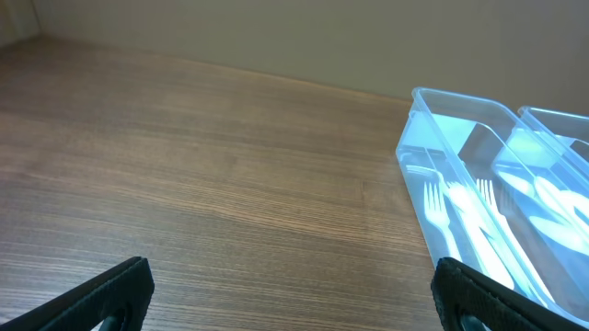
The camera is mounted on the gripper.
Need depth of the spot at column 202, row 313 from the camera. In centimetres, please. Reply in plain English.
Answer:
Roughly 23.1 cm.
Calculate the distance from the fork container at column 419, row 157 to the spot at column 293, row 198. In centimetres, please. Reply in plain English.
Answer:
16.4 cm
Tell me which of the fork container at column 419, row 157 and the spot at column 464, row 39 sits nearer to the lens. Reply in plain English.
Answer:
The fork container at column 419, row 157 is closest.
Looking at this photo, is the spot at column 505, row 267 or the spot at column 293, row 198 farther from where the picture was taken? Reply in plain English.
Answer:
It would be the spot at column 293, row 198.
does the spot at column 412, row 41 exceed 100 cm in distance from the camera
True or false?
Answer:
false
